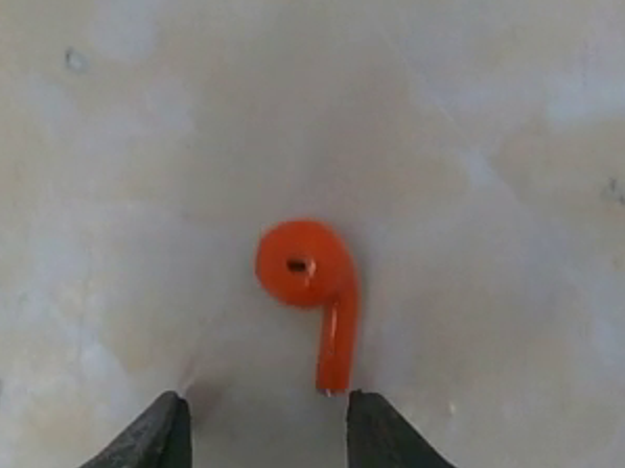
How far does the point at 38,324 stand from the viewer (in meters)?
0.15

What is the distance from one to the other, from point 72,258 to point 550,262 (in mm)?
88

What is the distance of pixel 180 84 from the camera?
0.476 feet

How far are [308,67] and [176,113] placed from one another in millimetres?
25

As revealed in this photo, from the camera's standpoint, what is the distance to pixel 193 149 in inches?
5.75

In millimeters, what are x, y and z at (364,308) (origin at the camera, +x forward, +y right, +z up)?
(151, 10, -14)

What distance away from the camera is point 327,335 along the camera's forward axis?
0.489 feet

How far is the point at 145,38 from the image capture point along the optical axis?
144 mm

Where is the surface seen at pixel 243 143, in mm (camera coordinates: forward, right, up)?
(147, -12, 16)

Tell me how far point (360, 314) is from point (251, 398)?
0.03 m

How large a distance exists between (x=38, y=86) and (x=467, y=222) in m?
0.08

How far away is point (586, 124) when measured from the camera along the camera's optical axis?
152 millimetres

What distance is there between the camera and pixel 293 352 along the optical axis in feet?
0.49

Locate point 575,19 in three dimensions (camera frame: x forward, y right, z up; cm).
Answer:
(15.1, 4.7, 3.8)

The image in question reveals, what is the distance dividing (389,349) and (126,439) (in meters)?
0.06

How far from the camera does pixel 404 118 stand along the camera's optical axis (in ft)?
0.49

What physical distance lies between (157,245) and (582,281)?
3.11 inches

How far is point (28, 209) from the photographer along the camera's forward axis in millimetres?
144
